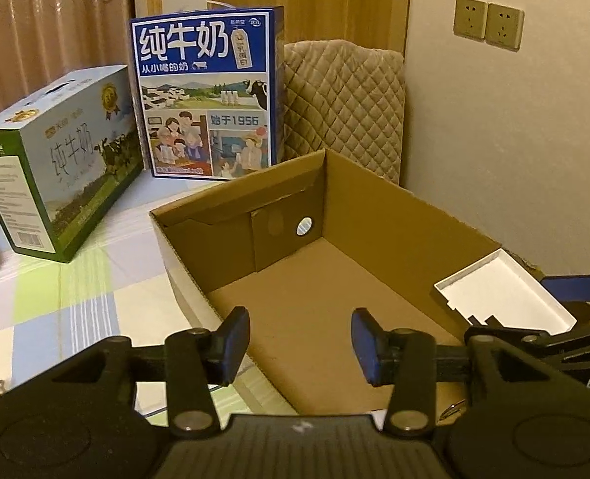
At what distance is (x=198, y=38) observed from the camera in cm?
45.8

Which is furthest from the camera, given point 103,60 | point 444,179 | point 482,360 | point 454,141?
point 103,60

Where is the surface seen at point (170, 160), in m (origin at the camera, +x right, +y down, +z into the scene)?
(-0.211, -0.133, 0.592)

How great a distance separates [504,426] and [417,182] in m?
0.97

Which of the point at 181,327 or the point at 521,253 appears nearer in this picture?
the point at 181,327

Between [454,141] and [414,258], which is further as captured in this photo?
[454,141]

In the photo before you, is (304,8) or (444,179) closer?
(304,8)

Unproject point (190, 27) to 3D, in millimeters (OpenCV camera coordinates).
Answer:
(-151, -300, 447)

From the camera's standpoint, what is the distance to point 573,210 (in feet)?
1.95

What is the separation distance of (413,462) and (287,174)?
0.35 m

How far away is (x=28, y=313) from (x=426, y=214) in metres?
0.47

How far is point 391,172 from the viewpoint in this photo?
0.88m

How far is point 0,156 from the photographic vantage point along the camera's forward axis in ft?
1.11

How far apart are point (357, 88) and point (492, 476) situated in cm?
77.2

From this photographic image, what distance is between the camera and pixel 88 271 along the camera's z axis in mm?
434

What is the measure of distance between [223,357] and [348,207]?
33.8 centimetres

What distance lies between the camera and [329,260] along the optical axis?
0.46m

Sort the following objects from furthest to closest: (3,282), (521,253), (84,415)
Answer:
(521,253), (3,282), (84,415)

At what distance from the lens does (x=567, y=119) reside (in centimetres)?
54.0

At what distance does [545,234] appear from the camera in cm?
67.2

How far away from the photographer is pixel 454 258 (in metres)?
0.32

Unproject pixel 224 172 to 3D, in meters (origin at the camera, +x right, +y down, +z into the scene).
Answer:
(-0.117, -0.109, 0.595)

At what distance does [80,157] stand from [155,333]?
0.898 ft
